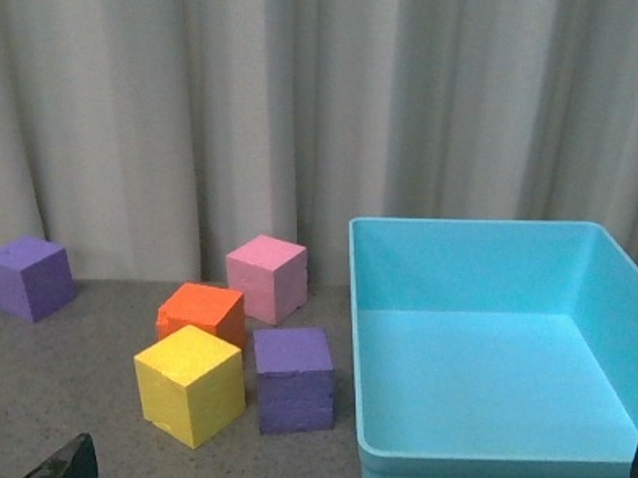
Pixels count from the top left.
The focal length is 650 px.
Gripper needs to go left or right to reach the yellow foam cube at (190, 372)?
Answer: Left
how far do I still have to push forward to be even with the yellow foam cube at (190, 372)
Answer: Approximately 31.3 centimeters
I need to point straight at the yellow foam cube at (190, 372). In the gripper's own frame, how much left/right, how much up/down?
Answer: 8.8 centimeters left, then 21.1 centimeters down
